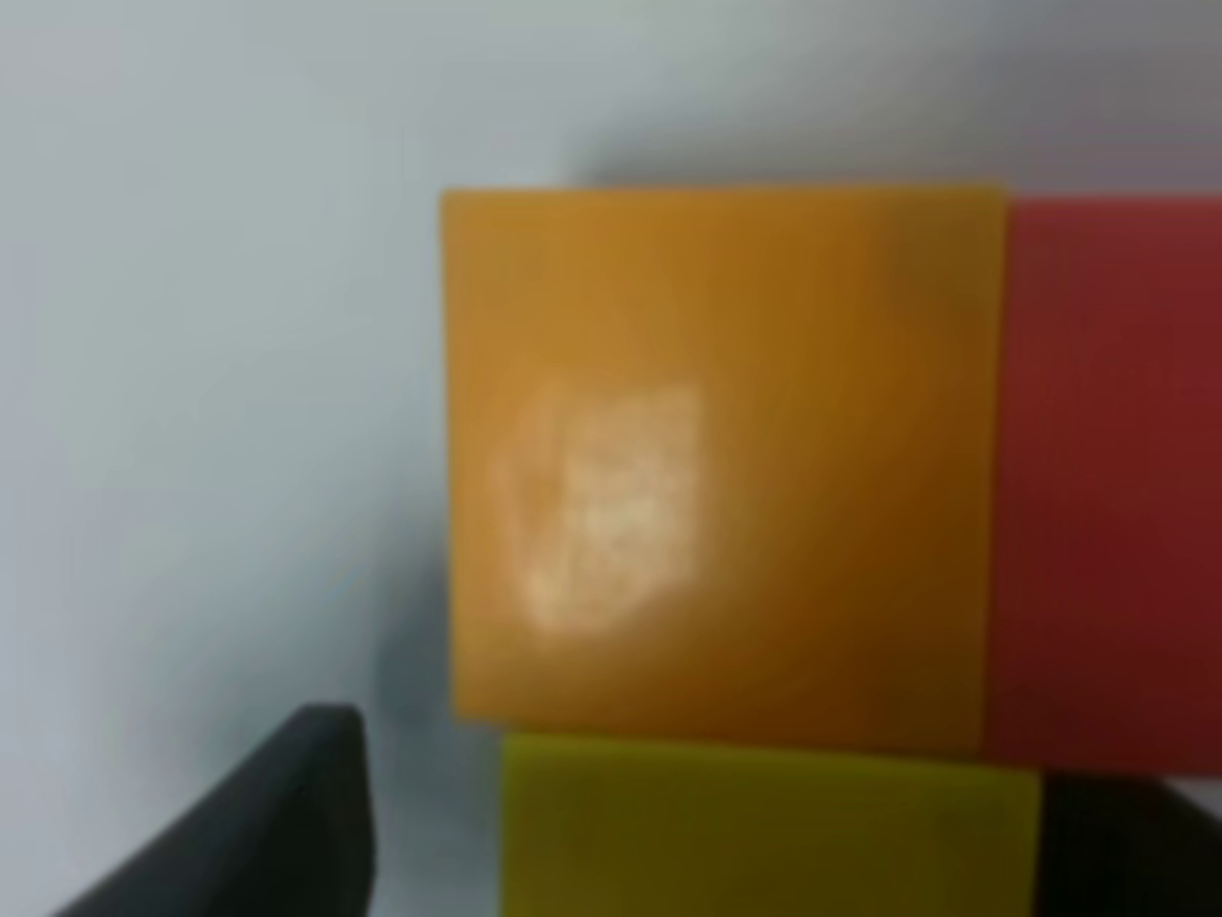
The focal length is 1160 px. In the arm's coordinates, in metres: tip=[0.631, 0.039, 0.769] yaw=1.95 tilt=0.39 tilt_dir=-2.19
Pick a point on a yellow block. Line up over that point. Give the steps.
Yellow block: pixel (766, 833)
Going straight down, the gripper lands at: (639, 749)
Error right in the picture ≈ 0.014 m
Error up in the picture ≈ 0.001 m
Picture right, in the arm's axes = (cos(yaw), sin(yaw)) = (cos(1.95), sin(1.95)) = (-0.370, 0.929)
Picture up, in the arm's axes = (-sin(yaw), cos(yaw)) = (-0.929, -0.370)
Move = error right * picture right + error up * picture up = 0.014 * (-0.370, 0.929) + 0.001 * (-0.929, -0.370) = (-0.006, 0.013) m
Target = tip + move = (0.631, 0.039) + (-0.006, 0.013) = (0.625, 0.052) m
Length of the move = sqrt((-0.006)^2 + 0.013^2) = 0.014 m
Already lined up (within 0.02 m)? 0.014 < 0.02, so yes
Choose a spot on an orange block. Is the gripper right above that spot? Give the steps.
Orange block: pixel (726, 461)
Going straight down, the gripper lands at: (639, 749)
Error right in the picture ≈ 0.010 m
Error up in the picture ≈ 0.031 m
Picture right, in the arm's axes = (cos(yaw), sin(yaw)) = (cos(1.95), sin(1.95)) = (-0.370, 0.929)
Picture up, in the arm's axes = (-sin(yaw), cos(yaw)) = (-0.929, -0.370)
Move = error right * picture right + error up * picture up = 0.010 * (-0.370, 0.929) + 0.031 * (-0.929, -0.370) = (-0.032, -0.002) m
Target = tip + move = (0.631, 0.039) + (-0.032, -0.002) = (0.599, 0.037) m
Length of the move = sqrt((-0.032)^2 + (-0.002)^2) = 0.032 m
Lined up (within 0.02 m)? 0.032 >= 0.02, so no
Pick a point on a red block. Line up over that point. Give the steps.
Red block: pixel (1108, 480)
Going straight down, the gripper lands at: (639, 749)
Error right in the picture ≈ 0.039 m
Error up in the picture ≈ 0.031 m
Picture right, in the arm's axes = (cos(yaw), sin(yaw)) = (cos(1.95), sin(1.95)) = (-0.370, 0.929)
Picture up, in the arm's axes = (-sin(yaw), cos(yaw)) = (-0.929, -0.370)
Move = error right * picture right + error up * picture up = 0.039 * (-0.370, 0.929) + 0.031 * (-0.929, -0.370) = (-0.043, 0.025) m
Target = tip + move = (0.631, 0.039) + (-0.043, 0.025) = (0.588, 0.064) m
Length of the move = sqrt((-0.043)^2 + 0.025^2) = 0.050 m
Already lined up (within 0.02 m)? 0.050 >= 0.02, so no
